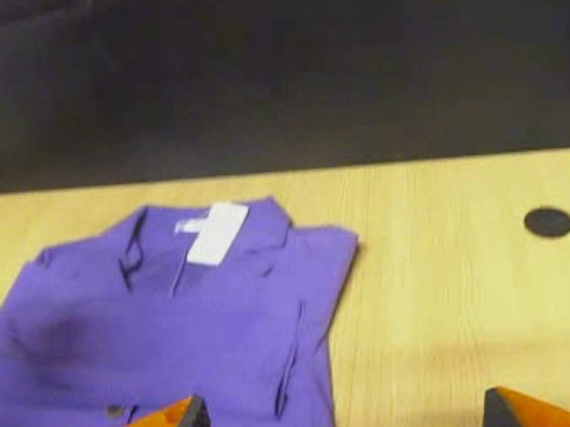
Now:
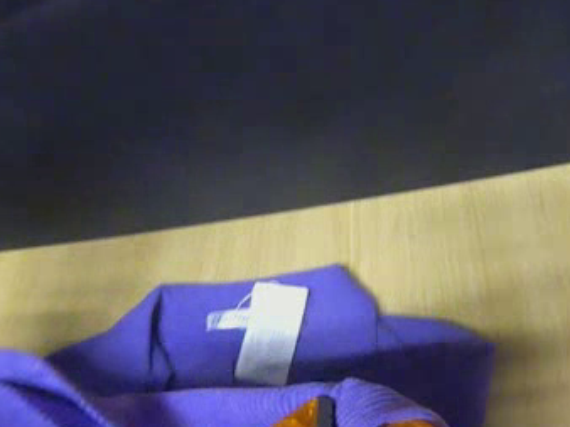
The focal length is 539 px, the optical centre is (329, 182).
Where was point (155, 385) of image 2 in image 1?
[127, 265]
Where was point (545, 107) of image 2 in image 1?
[412, 104]
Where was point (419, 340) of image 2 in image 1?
[314, 238]
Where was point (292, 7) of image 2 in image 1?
[270, 17]
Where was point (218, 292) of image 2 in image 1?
[186, 212]
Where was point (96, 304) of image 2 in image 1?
[92, 224]
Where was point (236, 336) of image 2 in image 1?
[193, 236]
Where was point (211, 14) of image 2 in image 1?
[229, 14]
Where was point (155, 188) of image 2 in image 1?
[164, 134]
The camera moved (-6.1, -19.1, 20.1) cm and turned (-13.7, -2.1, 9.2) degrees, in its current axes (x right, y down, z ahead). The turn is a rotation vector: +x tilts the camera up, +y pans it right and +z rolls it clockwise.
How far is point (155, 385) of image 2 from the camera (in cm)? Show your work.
Match in image 1: (127, 265)
Lens distortion: too large to triangulate
Estimated depth ≈ 38.7 cm
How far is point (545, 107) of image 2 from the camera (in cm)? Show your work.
Match in image 1: (412, 104)
Lens distortion: too large to triangulate
Estimated depth ≈ 34.0 cm
